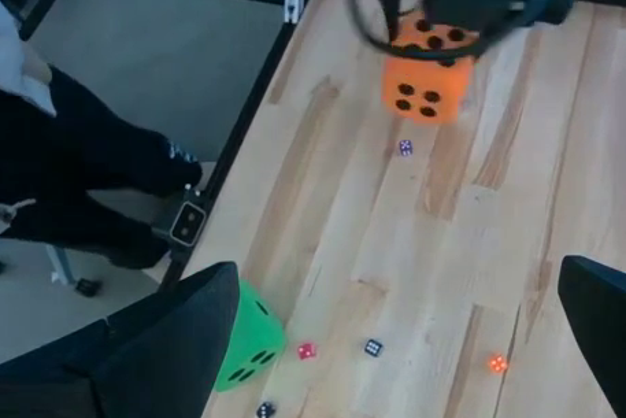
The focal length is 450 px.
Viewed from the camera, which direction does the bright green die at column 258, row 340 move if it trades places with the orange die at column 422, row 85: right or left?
Right.
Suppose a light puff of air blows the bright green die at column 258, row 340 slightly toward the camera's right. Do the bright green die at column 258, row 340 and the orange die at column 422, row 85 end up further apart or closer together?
Closer together.
